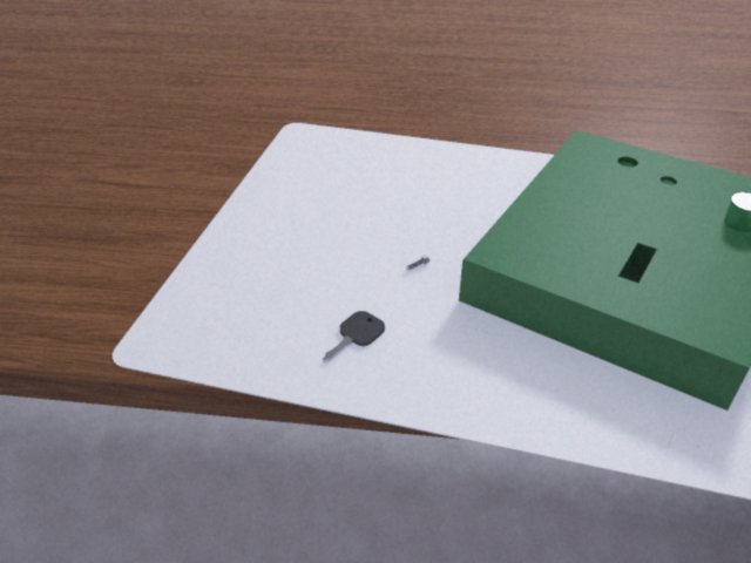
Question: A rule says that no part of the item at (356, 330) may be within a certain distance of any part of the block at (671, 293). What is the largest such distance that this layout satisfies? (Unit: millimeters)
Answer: 59 mm

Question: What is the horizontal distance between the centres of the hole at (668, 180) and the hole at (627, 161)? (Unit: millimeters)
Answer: 38 mm

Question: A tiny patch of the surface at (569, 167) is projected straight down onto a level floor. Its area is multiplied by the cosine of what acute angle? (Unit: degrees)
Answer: 0 degrees

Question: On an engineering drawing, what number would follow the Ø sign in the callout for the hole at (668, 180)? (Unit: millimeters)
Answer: 13 mm

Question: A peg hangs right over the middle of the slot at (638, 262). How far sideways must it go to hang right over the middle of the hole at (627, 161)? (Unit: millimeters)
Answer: 134 mm

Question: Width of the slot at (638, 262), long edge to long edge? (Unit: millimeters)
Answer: 14 mm

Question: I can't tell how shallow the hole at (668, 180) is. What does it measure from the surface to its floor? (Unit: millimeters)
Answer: 3 mm

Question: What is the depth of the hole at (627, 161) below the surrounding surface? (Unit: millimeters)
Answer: 5 mm

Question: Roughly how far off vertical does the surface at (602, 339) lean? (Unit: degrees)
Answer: 0 degrees

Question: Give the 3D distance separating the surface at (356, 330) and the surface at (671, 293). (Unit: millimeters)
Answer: 207 mm

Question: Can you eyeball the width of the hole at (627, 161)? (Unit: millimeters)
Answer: 17 mm

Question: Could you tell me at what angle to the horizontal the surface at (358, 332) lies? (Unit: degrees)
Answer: 0 degrees

